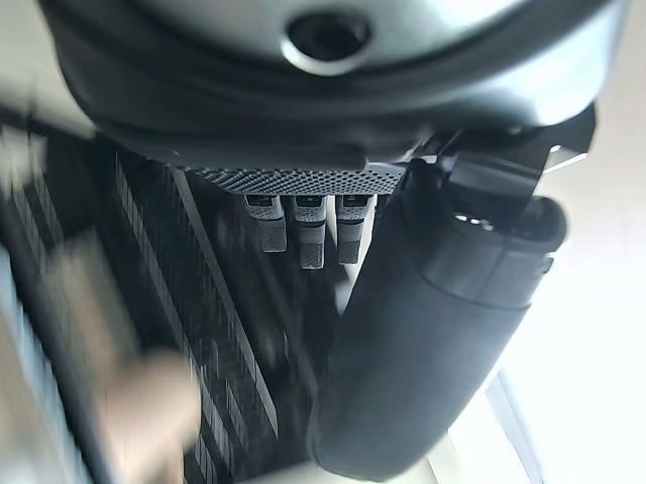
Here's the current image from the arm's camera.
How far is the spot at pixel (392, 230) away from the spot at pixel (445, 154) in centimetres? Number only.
2.0
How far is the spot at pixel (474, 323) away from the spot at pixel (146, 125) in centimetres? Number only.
7.8
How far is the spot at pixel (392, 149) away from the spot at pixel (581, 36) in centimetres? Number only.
3.2
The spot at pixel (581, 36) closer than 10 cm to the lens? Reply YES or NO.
YES
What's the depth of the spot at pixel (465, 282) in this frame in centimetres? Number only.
6.5
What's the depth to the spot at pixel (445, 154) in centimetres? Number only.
6.0
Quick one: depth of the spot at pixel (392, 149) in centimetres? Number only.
6.1
